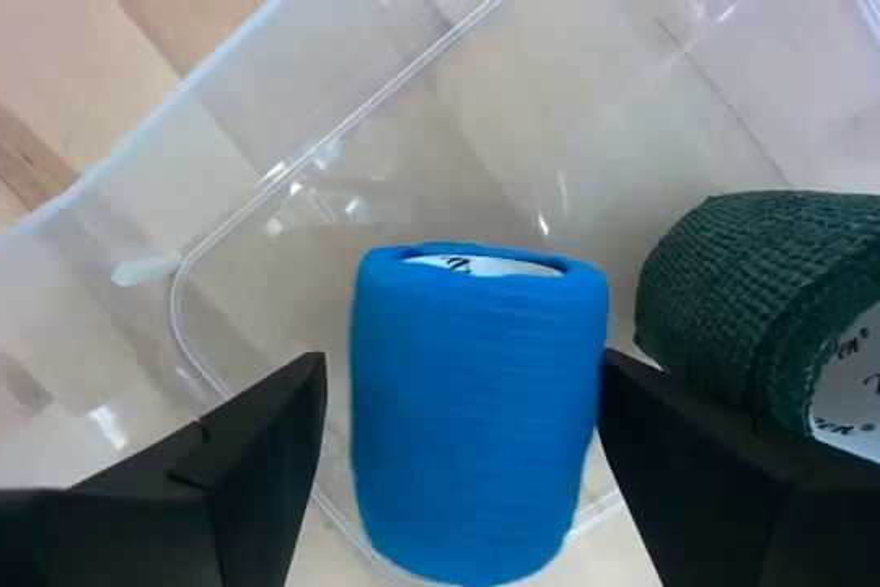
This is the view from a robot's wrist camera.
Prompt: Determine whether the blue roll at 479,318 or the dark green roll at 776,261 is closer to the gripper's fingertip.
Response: the blue roll

